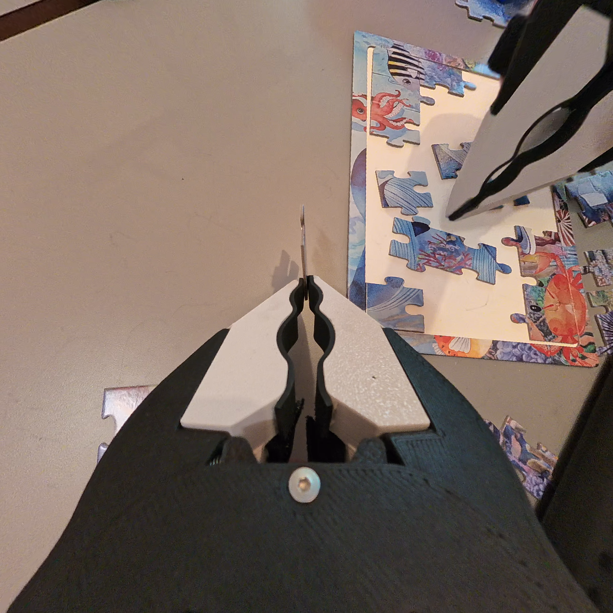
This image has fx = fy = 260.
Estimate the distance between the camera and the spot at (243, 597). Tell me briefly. Estimated at 4 cm.
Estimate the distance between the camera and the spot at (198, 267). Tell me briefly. Estimated at 17 cm.
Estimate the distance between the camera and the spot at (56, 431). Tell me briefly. Estimated at 14 cm.
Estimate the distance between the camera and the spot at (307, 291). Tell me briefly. Estimated at 14 cm.
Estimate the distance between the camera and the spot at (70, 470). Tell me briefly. Estimated at 14 cm.
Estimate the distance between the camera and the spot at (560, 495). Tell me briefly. Estimated at 17 cm.
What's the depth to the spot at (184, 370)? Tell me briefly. About 8 cm from the camera.
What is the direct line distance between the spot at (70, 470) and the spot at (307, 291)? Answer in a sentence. They're about 16 cm apart.
